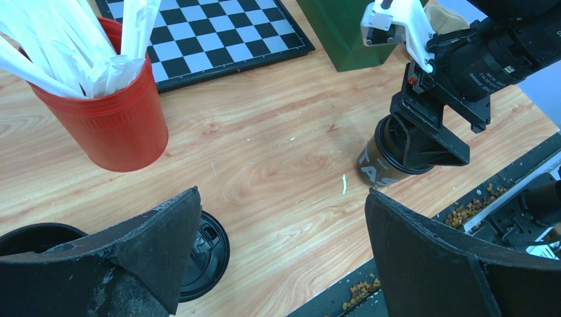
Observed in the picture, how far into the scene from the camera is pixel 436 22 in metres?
0.58

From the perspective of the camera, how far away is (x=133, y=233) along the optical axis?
0.279ft

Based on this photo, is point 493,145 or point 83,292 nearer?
point 83,292

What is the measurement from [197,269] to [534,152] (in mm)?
681

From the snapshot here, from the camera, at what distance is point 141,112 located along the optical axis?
29.9cm

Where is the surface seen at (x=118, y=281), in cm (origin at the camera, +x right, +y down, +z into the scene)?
(-4.4, 3.1, 7.4)

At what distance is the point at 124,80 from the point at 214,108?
0.666ft

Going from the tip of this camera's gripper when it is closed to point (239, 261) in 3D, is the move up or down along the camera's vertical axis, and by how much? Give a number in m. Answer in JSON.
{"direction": "down", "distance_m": 0.108}

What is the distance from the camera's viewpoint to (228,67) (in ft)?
1.52

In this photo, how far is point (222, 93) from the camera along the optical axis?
463mm

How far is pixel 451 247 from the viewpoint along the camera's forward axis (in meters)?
0.08

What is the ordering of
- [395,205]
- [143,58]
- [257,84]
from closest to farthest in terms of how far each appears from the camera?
1. [395,205]
2. [143,58]
3. [257,84]

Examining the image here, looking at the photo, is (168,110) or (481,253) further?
(168,110)

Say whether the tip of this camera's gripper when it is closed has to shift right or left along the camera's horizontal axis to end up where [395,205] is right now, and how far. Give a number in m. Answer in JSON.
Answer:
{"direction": "right", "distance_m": 0.046}

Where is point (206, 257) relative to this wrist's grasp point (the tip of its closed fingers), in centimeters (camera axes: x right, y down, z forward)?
(-8.0, 8.2, 14.4)

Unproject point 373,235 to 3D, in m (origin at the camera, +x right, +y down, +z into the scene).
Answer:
(0.042, 0.035, 0.135)

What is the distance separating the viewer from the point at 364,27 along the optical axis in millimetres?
256

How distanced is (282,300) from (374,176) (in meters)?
0.21

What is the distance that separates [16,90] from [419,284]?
0.53m

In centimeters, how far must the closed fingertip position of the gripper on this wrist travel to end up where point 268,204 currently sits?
25.4

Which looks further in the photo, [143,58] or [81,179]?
[81,179]

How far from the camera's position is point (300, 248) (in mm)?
382

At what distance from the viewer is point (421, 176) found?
0.48 meters

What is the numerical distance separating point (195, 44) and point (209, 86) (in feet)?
0.25

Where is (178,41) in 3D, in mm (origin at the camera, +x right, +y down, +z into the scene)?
(-174, -195, 462)

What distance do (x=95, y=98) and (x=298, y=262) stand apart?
290 mm

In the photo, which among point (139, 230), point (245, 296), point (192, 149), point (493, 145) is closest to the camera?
point (139, 230)
